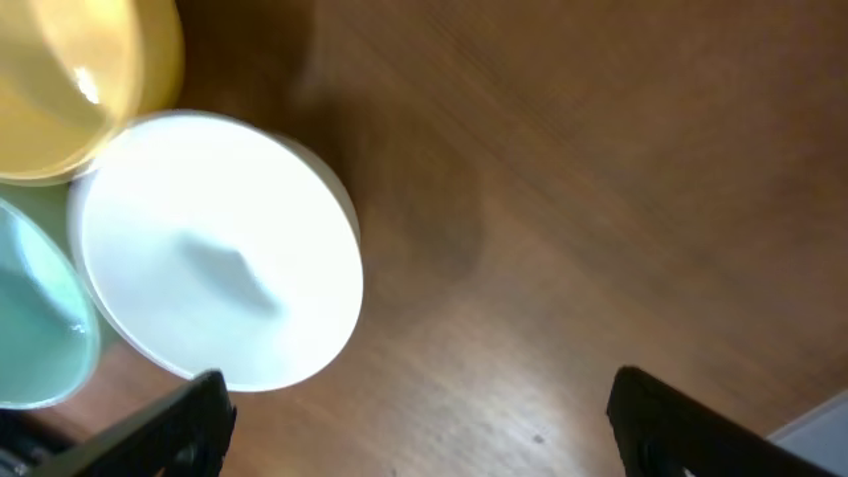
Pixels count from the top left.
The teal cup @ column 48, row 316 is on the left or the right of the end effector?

For the teal cup @ column 48, row 316, it's left.

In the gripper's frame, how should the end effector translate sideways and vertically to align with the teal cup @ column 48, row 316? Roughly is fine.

It's 8 inches left and 3 inches down in the gripper's frame.

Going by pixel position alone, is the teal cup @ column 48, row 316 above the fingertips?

Yes.

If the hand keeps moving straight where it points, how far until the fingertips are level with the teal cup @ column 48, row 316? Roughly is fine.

About 5 inches.

